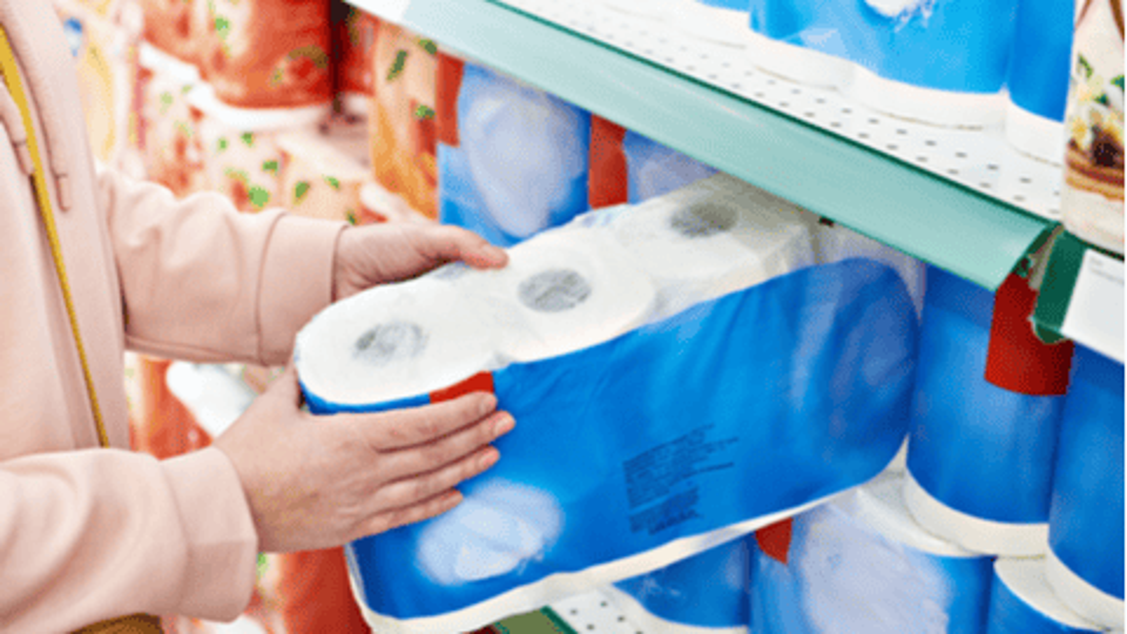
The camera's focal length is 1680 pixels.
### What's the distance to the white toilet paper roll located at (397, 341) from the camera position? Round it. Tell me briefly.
Its depth is about 95cm.

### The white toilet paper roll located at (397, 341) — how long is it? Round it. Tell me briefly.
close to 11cm

